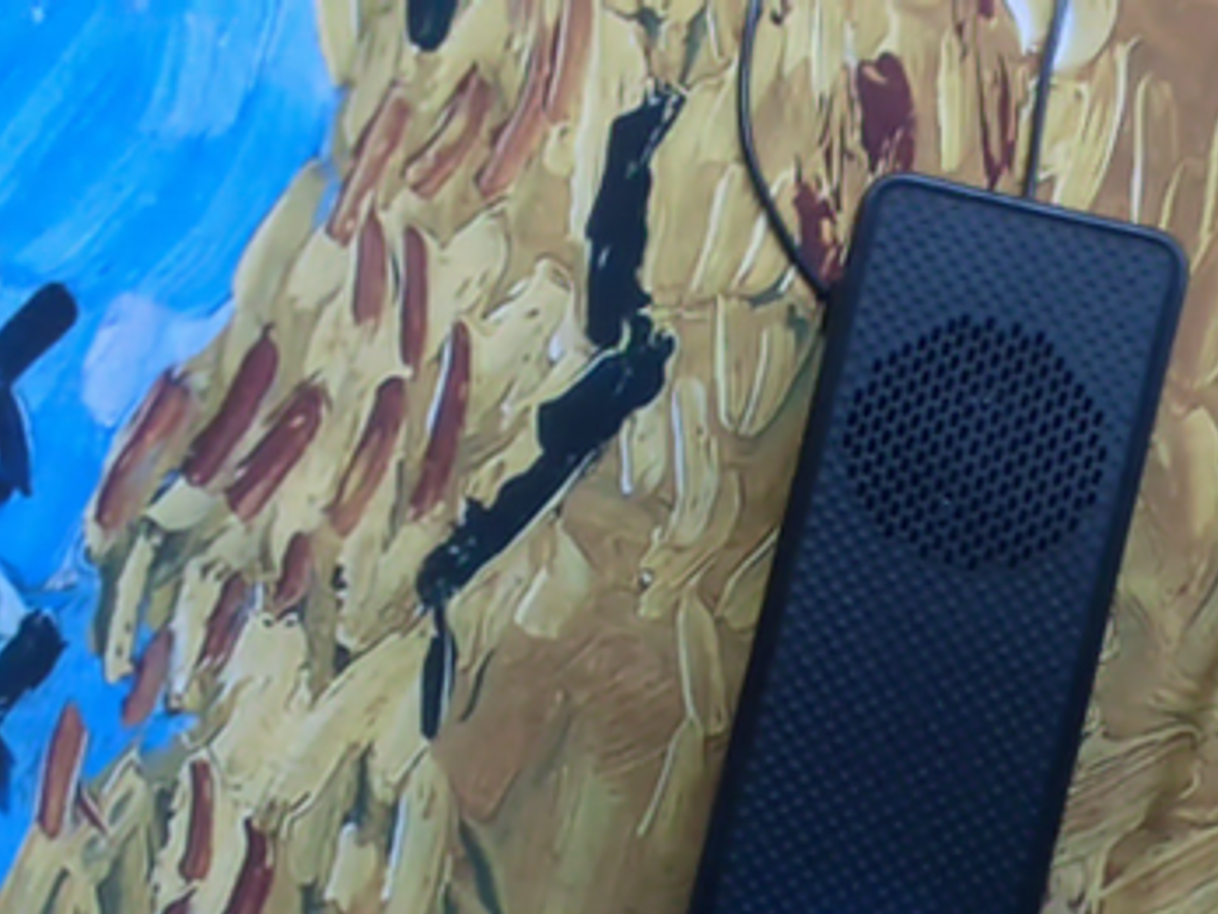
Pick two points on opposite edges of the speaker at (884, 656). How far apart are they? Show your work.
True span: about 5.6 cm
Edges: (762, 627), (1086, 704)
Apparent span = sqrt((1086 - 762)^2 + (704 - 627)^2) = 333 px
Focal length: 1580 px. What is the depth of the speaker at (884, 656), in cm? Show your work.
Depth = focal length * true span / apparent span = 1580 * 5.6 / 333 = 26.6 cm
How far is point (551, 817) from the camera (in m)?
0.31
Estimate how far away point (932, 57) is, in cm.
32.6
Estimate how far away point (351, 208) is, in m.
0.31
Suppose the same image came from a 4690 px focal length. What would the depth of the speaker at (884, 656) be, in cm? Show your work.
Depth = focal length * true span / apparent span = 4690 * 5.6 / 333 = 78.9 cm
